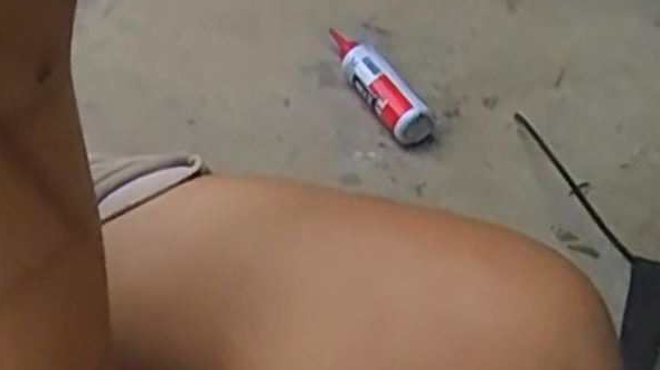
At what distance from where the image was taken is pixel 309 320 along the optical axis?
361mm

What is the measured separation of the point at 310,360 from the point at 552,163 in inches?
16.97

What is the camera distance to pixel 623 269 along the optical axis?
596mm

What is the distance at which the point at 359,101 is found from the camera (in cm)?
82.3

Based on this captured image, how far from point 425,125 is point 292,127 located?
12.9 cm

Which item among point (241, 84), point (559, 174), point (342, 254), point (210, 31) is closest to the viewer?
point (342, 254)

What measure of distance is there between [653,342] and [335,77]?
0.42 meters

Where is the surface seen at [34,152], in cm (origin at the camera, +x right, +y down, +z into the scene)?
(-8.6, -0.9, 23.9)

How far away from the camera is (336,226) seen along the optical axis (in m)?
0.39

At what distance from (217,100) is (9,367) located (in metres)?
0.62

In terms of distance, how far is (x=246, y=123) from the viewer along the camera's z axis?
0.81 m

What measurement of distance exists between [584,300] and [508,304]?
0.04 m

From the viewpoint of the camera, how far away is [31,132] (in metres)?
0.24

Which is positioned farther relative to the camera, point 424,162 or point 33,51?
point 424,162

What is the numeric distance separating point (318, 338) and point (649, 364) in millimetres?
360

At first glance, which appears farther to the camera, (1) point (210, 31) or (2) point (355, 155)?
(1) point (210, 31)

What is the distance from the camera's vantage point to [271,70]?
34.25 inches

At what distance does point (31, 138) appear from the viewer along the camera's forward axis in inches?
9.35

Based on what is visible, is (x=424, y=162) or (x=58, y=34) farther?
(x=424, y=162)

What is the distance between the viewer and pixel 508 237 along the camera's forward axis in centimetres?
35.3

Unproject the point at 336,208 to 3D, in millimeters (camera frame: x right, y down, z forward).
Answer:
(3, 11, 400)

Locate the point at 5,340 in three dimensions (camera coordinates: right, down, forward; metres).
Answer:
(-0.094, 0.045, 0.236)

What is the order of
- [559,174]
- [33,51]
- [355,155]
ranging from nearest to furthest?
[33,51]
[559,174]
[355,155]
